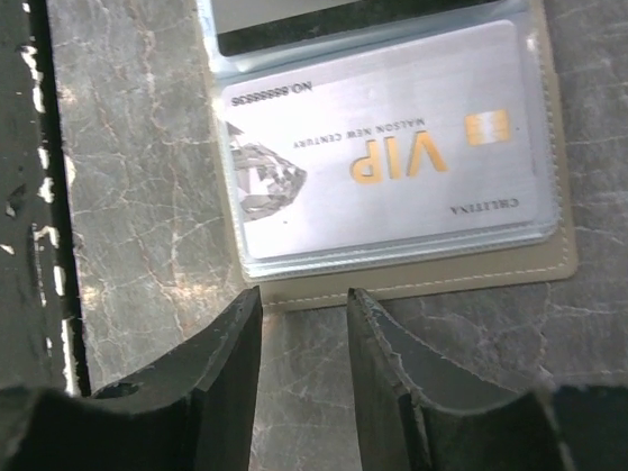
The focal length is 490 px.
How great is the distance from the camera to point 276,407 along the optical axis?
0.168 m

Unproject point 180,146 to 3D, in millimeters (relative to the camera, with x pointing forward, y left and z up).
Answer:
(167, 46, 30)

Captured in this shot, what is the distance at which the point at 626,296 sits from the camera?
14.3cm

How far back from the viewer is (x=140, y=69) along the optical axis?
0.167m

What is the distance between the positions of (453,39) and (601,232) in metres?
0.071

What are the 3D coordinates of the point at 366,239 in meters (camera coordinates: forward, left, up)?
(0.145, -0.016, -0.001)

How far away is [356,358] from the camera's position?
0.393ft

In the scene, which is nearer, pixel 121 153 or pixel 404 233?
pixel 404 233

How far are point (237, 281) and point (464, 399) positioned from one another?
110 millimetres

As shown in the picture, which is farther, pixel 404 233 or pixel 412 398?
pixel 404 233

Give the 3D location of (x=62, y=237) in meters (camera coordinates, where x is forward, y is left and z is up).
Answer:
(0.179, 0.094, -0.001)

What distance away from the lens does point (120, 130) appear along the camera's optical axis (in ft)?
0.561

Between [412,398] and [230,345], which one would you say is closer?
[412,398]

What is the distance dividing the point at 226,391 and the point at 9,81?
15.9 centimetres

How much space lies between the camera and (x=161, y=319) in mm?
174

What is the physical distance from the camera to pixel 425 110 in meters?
0.139

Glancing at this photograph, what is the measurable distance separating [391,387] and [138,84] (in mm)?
141

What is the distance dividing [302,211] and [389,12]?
0.062 metres

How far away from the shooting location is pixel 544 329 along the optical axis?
5.83 inches

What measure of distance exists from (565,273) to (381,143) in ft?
0.222

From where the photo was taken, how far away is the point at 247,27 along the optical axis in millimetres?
146

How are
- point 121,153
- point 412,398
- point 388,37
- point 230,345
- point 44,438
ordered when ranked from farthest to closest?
point 121,153 → point 388,37 → point 230,345 → point 412,398 → point 44,438

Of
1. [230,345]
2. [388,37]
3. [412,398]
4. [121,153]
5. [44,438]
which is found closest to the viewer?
[44,438]
